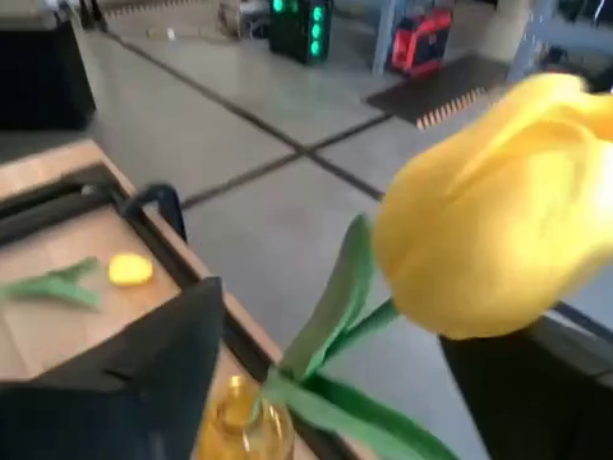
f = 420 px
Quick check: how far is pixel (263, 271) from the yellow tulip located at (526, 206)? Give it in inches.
61.2 in
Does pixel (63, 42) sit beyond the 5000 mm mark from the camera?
No
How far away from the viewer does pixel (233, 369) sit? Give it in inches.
The camera is 14.8 in from pixel (233, 369).
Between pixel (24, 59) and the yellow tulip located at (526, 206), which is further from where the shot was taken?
The more distant is pixel (24, 59).
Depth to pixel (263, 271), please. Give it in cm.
It's roughly 160.1 cm from the lens.
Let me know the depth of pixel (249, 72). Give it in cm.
Looks like 303.4 cm.
